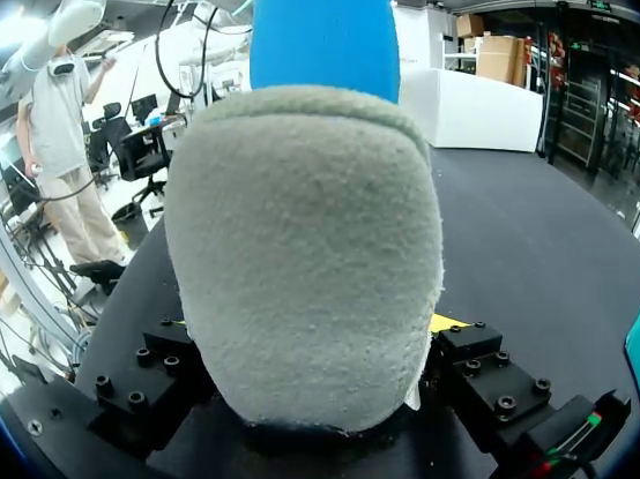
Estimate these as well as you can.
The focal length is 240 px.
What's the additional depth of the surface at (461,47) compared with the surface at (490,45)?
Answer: 119.0 cm
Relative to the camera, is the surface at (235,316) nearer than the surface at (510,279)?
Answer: Yes
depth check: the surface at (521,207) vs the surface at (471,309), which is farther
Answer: The surface at (521,207)
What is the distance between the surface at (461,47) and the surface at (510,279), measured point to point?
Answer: 544.1 cm
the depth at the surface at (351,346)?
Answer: 4.9 cm
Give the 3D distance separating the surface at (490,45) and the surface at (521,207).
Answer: 368.0 cm
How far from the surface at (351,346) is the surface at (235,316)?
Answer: 2.6 cm
